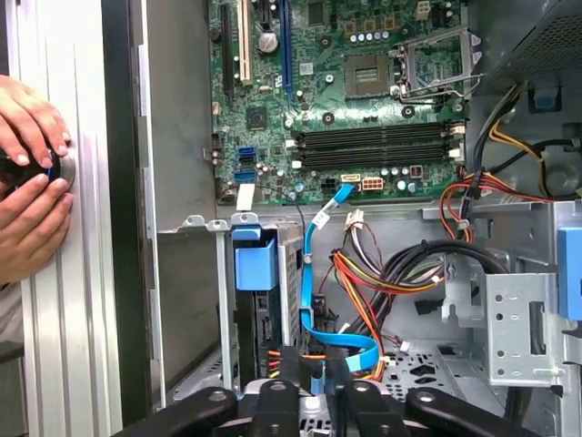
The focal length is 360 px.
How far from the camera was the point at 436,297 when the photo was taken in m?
0.346

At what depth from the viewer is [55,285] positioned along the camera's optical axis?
433 millimetres

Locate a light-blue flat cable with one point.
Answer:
(307, 272)

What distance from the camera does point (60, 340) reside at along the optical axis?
1.422 feet

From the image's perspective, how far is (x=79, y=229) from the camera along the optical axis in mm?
425

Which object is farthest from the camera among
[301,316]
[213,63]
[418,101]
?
[213,63]

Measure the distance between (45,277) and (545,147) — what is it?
55.8 cm

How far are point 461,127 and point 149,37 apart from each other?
26.5cm

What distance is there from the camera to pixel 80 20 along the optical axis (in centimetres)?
41.7

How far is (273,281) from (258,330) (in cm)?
3.2

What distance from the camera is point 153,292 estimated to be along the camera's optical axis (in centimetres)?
22.4

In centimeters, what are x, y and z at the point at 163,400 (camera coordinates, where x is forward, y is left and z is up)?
(22.5, 8.1, -11.2)

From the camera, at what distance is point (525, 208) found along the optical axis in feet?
0.671

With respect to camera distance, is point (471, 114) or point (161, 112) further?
point (471, 114)

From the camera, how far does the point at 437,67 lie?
0.329 m

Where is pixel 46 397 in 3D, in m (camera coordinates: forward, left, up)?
(0.437, 0.300, -0.214)

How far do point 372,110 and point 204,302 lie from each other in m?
0.243

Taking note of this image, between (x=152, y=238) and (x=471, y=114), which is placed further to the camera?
(x=471, y=114)
